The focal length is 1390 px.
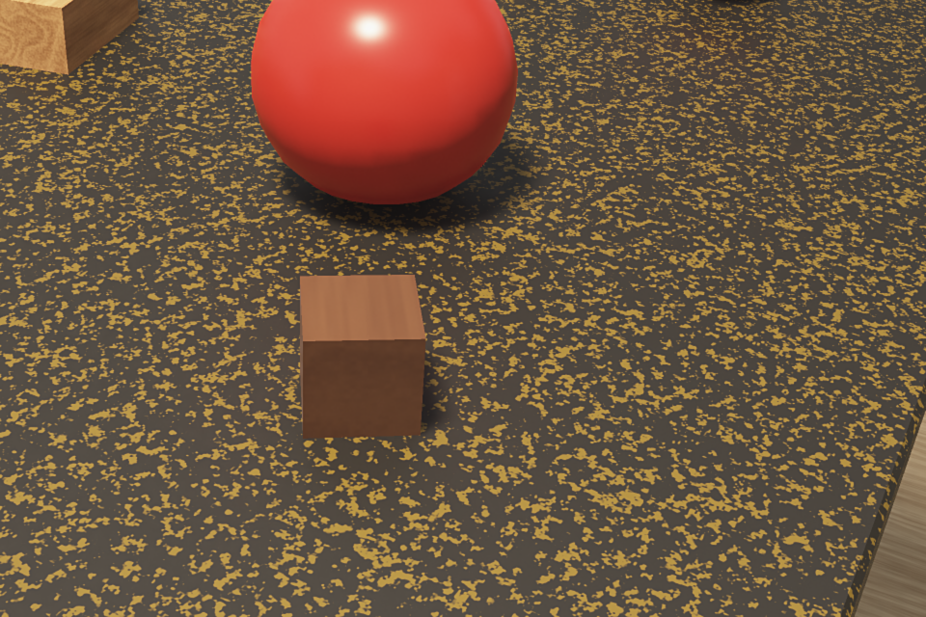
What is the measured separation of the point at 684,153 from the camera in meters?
0.493

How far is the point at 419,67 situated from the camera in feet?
1.308

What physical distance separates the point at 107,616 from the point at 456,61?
0.192 m

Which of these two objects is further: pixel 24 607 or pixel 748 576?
pixel 748 576

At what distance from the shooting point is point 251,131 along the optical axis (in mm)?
486

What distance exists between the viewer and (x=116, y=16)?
21.54 inches

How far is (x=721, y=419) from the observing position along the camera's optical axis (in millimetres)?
362

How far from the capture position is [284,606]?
11.67 inches

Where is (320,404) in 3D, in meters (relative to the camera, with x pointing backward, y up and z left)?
(-0.339, -0.024, 0.035)

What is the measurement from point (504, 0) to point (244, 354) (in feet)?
0.952

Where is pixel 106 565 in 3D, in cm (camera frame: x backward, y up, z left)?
(-30.3, -5.6, 7.8)

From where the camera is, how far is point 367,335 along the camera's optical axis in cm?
33.3

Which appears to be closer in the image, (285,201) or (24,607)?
(24,607)

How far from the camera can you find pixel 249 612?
0.294 metres

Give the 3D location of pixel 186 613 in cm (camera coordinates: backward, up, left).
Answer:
(-29.3, -6.5, 5.8)

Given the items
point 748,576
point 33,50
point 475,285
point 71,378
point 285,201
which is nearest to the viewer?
point 748,576

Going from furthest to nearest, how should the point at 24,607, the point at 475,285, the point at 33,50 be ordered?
the point at 33,50 → the point at 475,285 → the point at 24,607

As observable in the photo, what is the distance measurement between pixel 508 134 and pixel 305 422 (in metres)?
0.188

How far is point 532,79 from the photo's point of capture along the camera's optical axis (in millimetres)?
540

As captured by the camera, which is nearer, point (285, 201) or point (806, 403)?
point (806, 403)

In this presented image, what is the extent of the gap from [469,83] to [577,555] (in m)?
0.155

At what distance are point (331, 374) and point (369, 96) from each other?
3.93 inches
